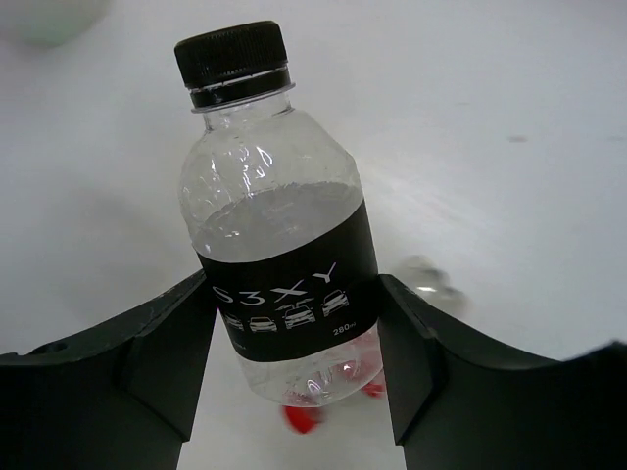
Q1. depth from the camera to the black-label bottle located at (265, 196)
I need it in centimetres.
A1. 12.3 centimetres.

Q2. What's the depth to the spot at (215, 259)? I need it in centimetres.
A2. 12.9 centimetres.

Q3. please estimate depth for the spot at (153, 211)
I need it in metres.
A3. 0.384 metres.

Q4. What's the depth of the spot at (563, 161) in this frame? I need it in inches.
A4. 12.3 inches.

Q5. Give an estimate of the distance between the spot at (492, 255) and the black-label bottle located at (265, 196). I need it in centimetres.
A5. 25.2 centimetres.

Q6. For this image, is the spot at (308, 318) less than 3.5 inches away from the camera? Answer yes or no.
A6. No.

